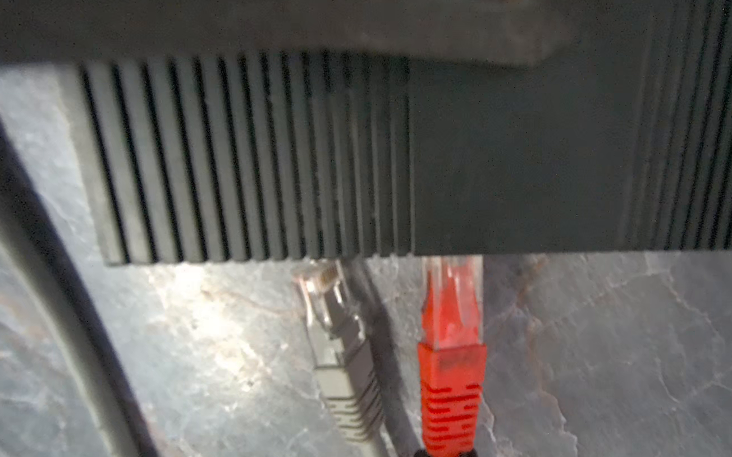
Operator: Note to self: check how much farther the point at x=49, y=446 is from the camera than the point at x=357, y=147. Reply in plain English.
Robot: 5.4 centimeters more distance.
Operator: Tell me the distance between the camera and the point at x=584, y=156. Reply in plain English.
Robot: 6.0 centimeters.
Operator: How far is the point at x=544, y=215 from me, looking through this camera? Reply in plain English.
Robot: That's 6.3 centimeters.
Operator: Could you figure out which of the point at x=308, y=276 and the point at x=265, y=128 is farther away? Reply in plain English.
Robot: That would be the point at x=308, y=276.
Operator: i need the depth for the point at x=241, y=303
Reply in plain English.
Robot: It's 10.2 centimeters away.
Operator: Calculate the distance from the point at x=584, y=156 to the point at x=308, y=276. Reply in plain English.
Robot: Close to 6.2 centimeters.
